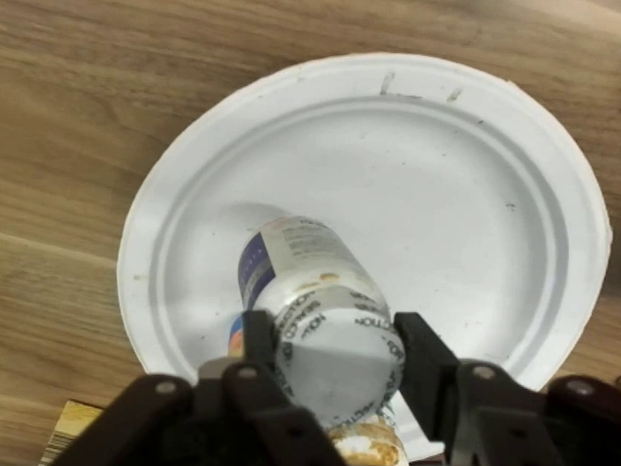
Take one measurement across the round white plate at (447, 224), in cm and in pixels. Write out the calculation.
Actual size ≈ 20.2 cm
Opposite edges: (129, 212), (609, 224)
Apparent size = √((609 - 129)² + (224 - 212)²) = 480 px
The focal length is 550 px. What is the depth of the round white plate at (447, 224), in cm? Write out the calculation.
Distance = focal length × actual size / apparent size = 550 × 20.2 / 480 = 23.1 cm
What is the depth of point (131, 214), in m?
0.237
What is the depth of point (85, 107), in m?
0.235
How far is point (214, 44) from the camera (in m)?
0.221
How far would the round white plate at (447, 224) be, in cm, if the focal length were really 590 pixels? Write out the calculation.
Distance = focal length × actual size / apparent size = 590 × 20.2 / 480 = 24.8 cm
